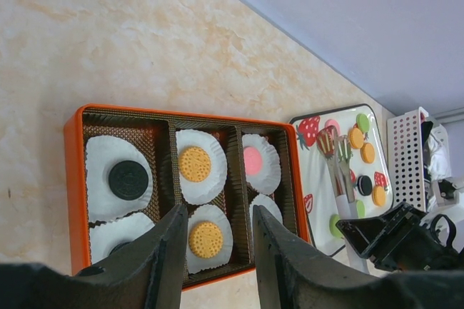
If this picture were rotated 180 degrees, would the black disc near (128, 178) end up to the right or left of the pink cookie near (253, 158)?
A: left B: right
B
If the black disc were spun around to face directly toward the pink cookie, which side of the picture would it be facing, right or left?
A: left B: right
B
